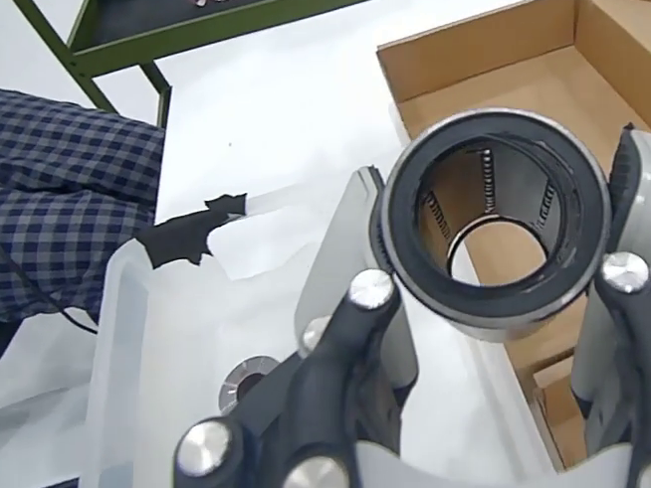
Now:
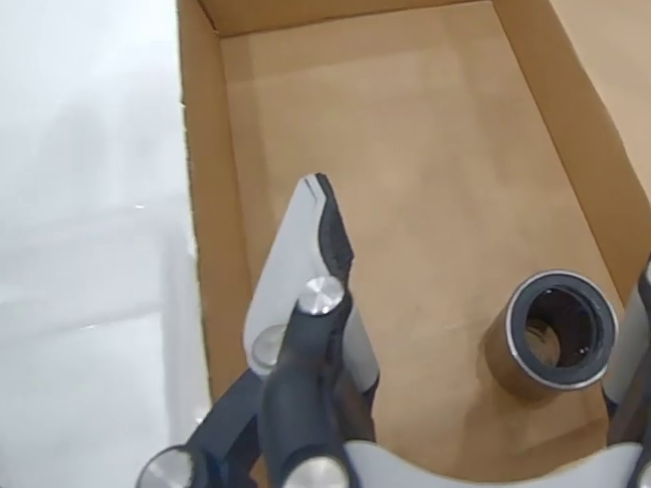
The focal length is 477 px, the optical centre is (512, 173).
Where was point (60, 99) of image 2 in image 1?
[302, 157]
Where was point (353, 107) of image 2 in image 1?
hidden
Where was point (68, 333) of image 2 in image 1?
hidden
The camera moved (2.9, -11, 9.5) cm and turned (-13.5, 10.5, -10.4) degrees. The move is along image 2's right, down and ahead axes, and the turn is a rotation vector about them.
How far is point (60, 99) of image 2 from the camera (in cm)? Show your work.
Same point in image 1: (302, 157)
Lens distortion: too large to triangulate
Depth by eye ≈ 29.6 cm
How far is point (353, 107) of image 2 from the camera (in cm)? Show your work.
Same point in image 1: hidden, so can't triangulate
Depth by eye ≈ 32.1 cm
